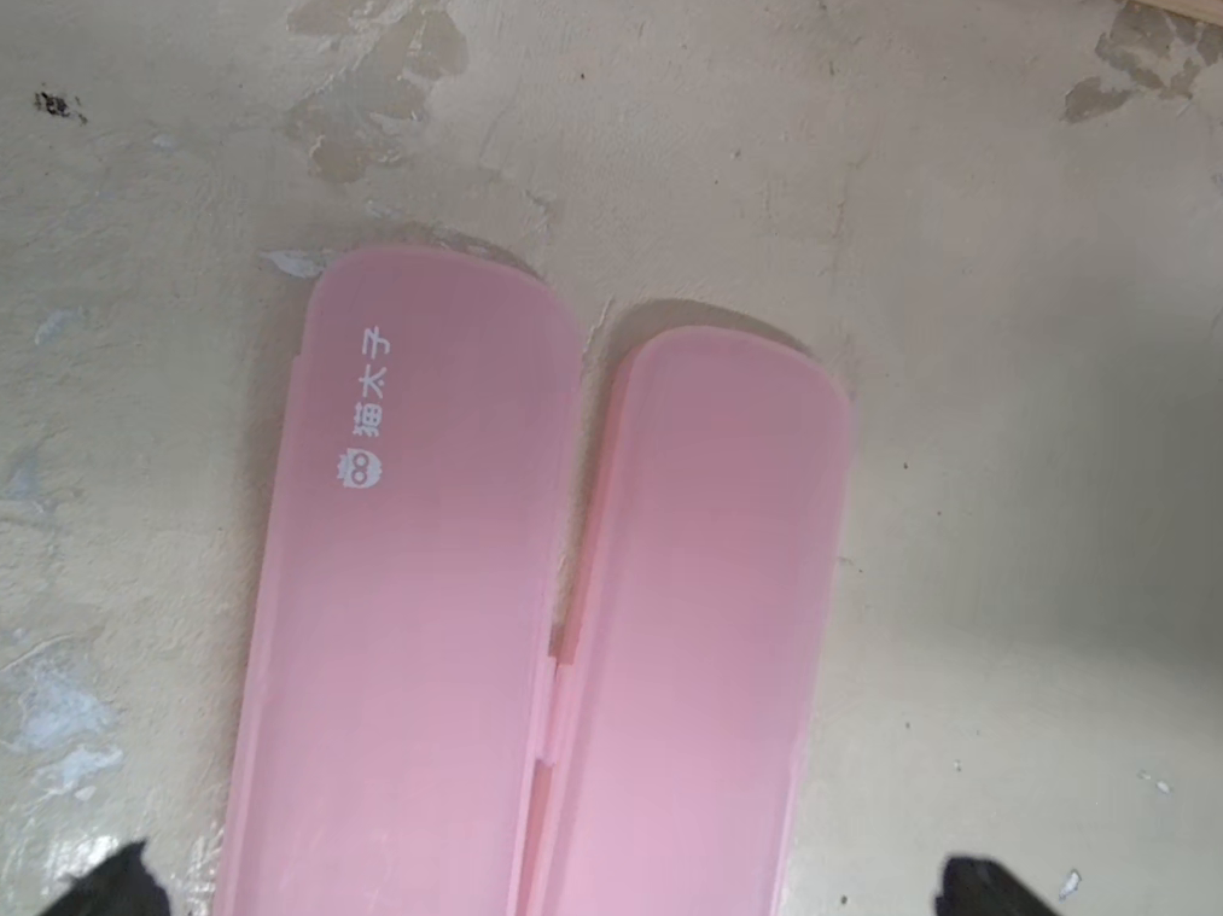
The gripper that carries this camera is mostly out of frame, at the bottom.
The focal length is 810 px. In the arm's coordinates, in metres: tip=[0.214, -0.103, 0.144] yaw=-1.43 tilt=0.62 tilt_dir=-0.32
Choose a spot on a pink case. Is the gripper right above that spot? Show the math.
Pink case: pixel (406, 583)
Where the gripper would land: (426, 691)
Gap right in the picture ≈ -0.007 m
Gap up in the picture ≈ 0.025 m
Picture right, in the arm's axes = (cos(yaw), sin(yaw)) = (cos(-1.43), sin(-1.43)) = (0.140, -0.990)
Picture up, in the arm's axes = (-sin(yaw), cos(yaw)) = (0.990, 0.140)
Move = gap right × picture right + gap up × picture up = -0.007 × (0.140, -0.990) + 0.025 × (0.990, 0.140) = (0.024, 0.010) m
New position = tip + move = (0.214, -0.103) + (0.024, 0.010) = (0.238, -0.093) m
Distance to move = √(0.024² + 0.010²) = 0.026 m
Lined up (within 0.02 m)? 0.026 ≥ 0.02, so no
